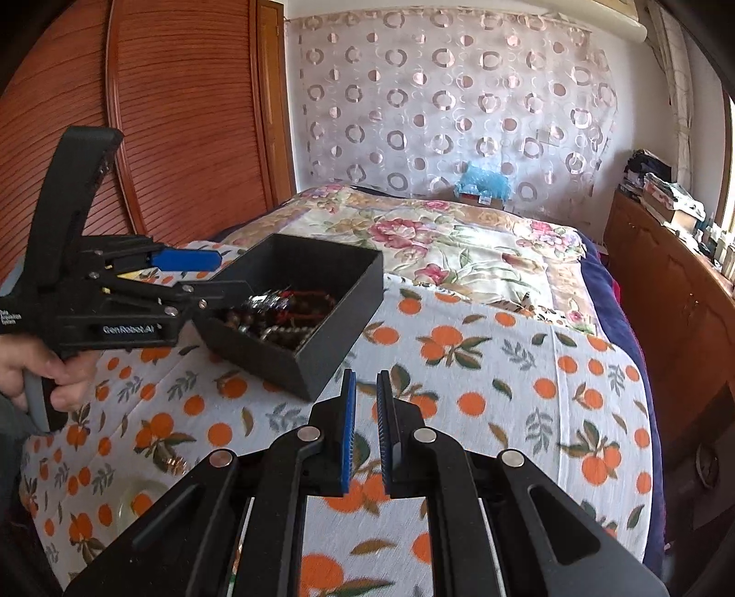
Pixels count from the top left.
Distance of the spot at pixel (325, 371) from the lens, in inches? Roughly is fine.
Around 8 inches.

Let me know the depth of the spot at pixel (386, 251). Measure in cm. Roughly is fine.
Estimated at 94 centimeters.

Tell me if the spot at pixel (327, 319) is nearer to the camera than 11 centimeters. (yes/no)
No.

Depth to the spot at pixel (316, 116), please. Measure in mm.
1789 millimeters or so.

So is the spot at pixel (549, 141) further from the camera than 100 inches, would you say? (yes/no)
No.

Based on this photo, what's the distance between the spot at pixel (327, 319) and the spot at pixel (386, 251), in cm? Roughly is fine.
Estimated: 79 centimeters.

